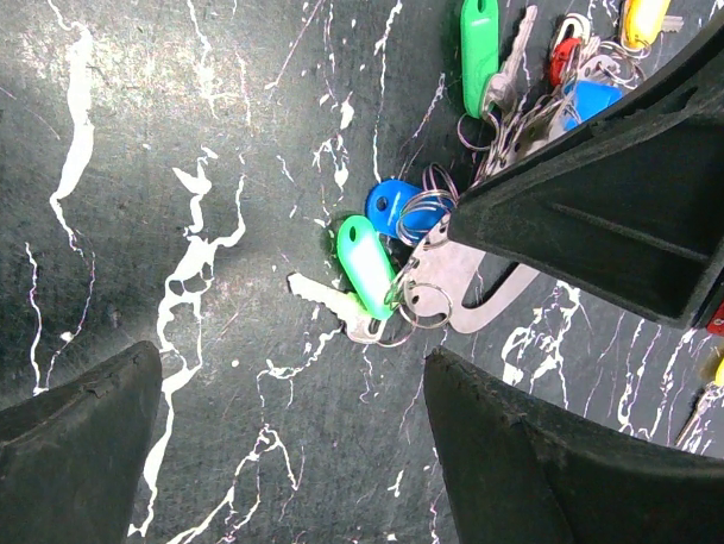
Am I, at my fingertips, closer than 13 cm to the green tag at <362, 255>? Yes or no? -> yes
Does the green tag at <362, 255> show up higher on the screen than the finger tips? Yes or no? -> yes
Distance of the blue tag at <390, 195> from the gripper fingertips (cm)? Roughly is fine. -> 9
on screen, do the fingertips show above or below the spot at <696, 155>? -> below
